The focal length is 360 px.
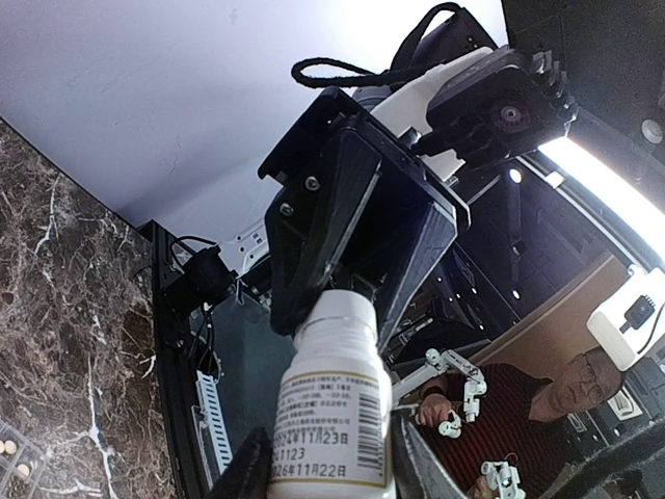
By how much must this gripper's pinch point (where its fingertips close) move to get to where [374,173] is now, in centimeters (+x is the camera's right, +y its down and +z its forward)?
(1.8, -8.5, 4.9)

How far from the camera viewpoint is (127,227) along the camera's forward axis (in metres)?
0.604

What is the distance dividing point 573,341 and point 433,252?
261.2cm

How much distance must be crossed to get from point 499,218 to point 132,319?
15.158 ft

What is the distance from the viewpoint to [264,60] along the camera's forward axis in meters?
0.579

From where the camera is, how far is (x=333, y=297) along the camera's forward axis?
119mm

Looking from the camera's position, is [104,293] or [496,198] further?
[496,198]

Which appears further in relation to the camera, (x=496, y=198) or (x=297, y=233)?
(x=496, y=198)

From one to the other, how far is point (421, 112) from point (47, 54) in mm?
625

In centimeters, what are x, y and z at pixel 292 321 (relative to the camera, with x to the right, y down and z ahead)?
(-1.0, 2.3, 11.6)

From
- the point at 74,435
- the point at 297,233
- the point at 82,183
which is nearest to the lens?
the point at 297,233

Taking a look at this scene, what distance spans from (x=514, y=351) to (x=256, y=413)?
89.40 inches

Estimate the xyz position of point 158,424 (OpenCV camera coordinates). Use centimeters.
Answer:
(-21.7, 22.7, 39.6)

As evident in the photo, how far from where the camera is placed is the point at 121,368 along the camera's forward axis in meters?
0.399

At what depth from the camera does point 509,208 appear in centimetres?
397.9

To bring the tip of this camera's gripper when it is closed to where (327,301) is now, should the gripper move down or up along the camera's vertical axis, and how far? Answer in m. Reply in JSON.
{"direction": "up", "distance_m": 0.037}

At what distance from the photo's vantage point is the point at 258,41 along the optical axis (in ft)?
1.801

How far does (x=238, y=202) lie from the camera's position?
0.775 meters

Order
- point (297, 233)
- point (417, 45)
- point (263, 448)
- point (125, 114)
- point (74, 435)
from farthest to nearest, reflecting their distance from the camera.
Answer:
point (125, 114), point (74, 435), point (417, 45), point (297, 233), point (263, 448)

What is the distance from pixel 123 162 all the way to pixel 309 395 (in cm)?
67.7

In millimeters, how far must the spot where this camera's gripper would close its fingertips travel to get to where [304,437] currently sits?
19

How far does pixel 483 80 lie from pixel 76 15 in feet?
2.054

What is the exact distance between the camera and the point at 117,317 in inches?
17.83

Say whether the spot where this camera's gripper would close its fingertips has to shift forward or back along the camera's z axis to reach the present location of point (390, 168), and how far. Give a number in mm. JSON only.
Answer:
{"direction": "forward", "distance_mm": 58}

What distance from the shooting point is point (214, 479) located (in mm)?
409

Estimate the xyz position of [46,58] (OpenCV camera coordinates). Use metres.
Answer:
(-0.466, -0.323, 0.410)

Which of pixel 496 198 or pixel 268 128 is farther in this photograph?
pixel 496 198
